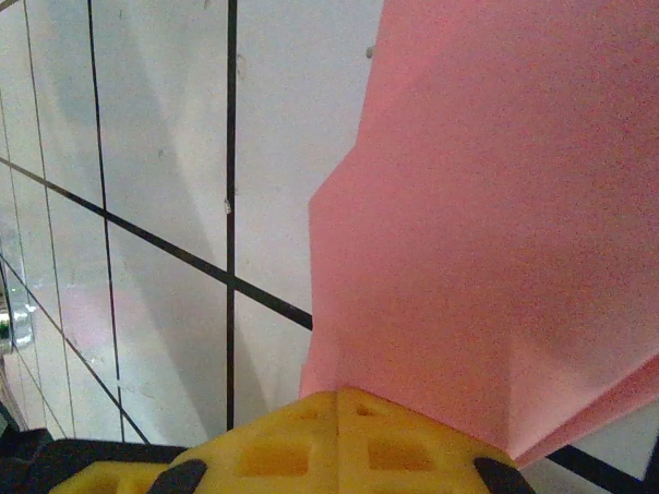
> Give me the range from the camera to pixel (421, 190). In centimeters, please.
It's about 6.8 cm away.
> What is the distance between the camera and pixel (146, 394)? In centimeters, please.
18.4 cm.
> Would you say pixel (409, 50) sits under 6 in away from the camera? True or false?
True
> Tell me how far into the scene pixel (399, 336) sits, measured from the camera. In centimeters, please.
Depth: 7.6 cm.
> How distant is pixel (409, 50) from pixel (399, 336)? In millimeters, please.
The distance is about 47 mm.
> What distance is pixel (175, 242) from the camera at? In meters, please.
Looks like 0.143 m.
